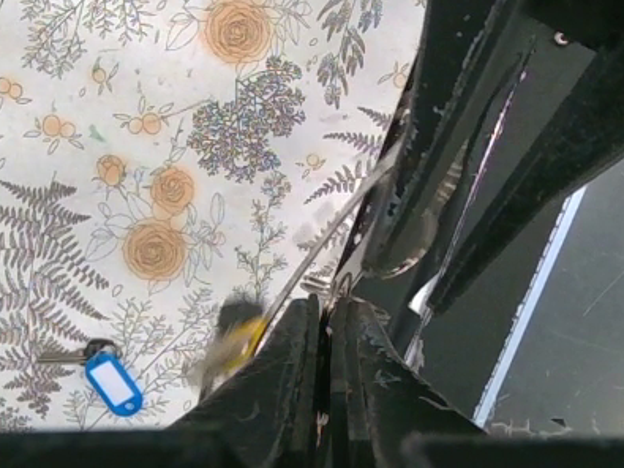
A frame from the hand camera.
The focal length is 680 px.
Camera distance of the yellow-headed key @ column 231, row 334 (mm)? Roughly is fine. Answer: 451 mm
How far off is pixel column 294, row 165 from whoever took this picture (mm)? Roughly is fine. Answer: 431 mm
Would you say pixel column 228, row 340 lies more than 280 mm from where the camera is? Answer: Yes
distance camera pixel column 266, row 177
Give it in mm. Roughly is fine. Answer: 432 mm
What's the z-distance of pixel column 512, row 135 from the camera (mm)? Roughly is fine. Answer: 425 mm
